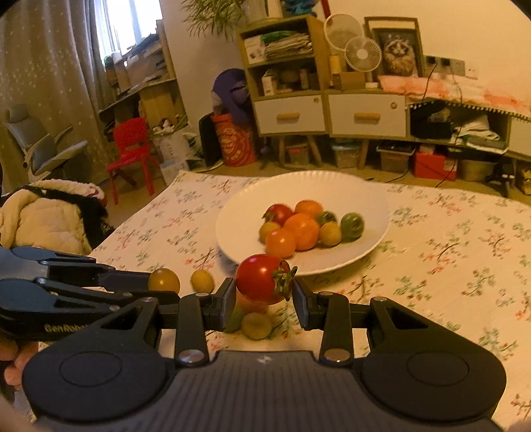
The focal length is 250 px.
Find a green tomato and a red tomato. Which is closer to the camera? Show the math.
Green tomato: at (352, 224), depth ≈ 24.5 cm
Red tomato: at (257, 279), depth ≈ 13.8 cm
Depths: 13.8 < 24.5
Closer to the camera: red tomato
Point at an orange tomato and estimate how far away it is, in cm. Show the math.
Position in the image: (305, 227)
Opposite edges: (293, 215), (313, 246)
Size in pixels = √((313 - 293)² + (246 - 215)²) = 37 px
Actual size ≈ 4.1 cm
Depth = focal length · actual size / size in pixels = 250 · 4.1 / 37 = 27.7 cm
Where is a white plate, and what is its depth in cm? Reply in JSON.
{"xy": [341, 194], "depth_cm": 33.2}
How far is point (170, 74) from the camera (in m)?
1.568
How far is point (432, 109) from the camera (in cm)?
78.6
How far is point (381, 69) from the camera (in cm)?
98.1
